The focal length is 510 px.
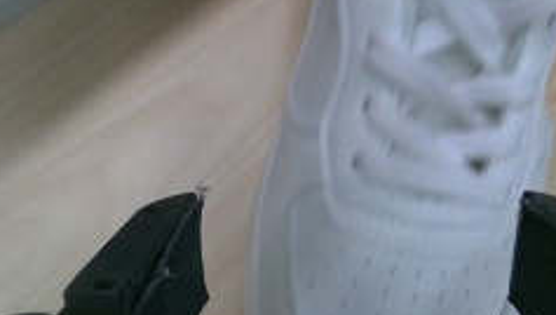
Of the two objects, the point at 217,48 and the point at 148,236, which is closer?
the point at 148,236

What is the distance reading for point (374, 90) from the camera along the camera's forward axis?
0.645 feet

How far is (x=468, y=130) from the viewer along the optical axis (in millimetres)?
195

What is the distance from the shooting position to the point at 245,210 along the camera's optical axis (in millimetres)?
205

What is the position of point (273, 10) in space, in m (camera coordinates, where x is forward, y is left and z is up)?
(0.221, 0.002, 0.062)

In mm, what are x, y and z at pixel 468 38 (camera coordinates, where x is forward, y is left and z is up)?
(196, -73, 46)

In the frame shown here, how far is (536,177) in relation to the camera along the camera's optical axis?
0.692 ft

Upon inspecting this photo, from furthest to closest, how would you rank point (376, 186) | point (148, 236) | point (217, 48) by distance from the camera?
point (217, 48) → point (376, 186) → point (148, 236)

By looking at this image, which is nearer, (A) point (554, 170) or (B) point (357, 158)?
(B) point (357, 158)

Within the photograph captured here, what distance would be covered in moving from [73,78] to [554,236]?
18.4 centimetres

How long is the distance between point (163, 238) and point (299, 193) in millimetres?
116

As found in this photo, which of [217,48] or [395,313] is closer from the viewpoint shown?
[395,313]

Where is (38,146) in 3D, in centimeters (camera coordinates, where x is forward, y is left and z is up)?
(20.2, 9.2, 0.4)

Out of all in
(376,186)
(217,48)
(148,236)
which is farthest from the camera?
(217,48)

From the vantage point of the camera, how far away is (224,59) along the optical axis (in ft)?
0.706

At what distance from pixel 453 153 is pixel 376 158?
3.1 cm

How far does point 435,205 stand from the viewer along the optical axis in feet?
0.635

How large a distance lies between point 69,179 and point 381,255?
0.124 meters

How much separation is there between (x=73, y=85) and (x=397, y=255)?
143 millimetres

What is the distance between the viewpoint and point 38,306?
0.630ft

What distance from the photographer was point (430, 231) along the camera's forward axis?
0.636 feet

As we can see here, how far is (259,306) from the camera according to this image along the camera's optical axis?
0.196m

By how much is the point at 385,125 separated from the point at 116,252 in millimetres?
133
